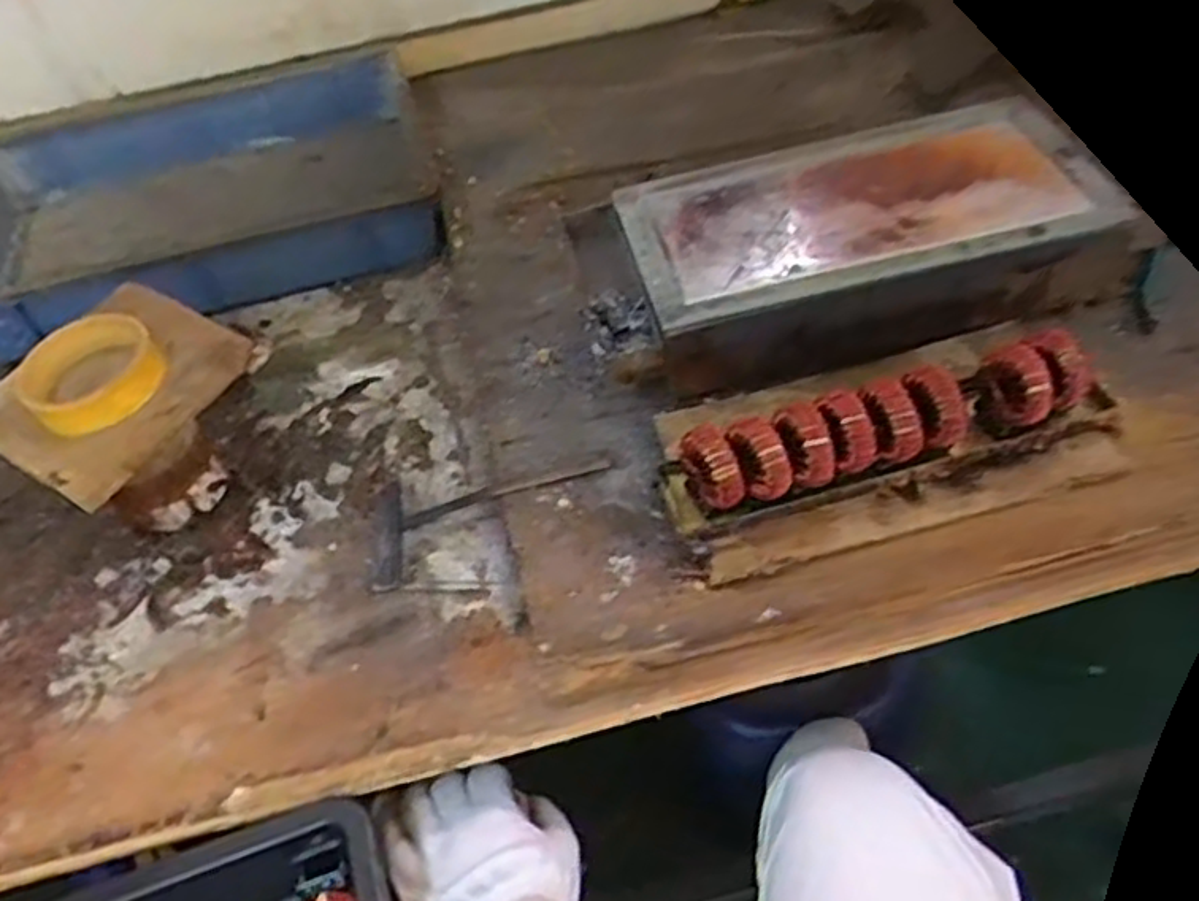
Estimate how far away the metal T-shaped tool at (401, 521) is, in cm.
66.8
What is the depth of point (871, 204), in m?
0.657
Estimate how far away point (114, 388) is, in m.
0.622
